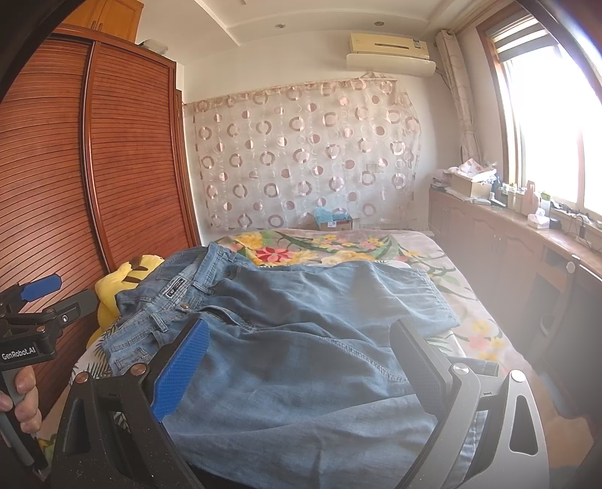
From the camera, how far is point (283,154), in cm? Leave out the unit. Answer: 200
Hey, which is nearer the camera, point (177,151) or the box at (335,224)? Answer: point (177,151)
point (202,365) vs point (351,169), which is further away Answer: point (351,169)
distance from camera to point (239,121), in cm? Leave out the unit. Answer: 195
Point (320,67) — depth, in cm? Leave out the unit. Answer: 168
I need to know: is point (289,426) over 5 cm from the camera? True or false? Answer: true
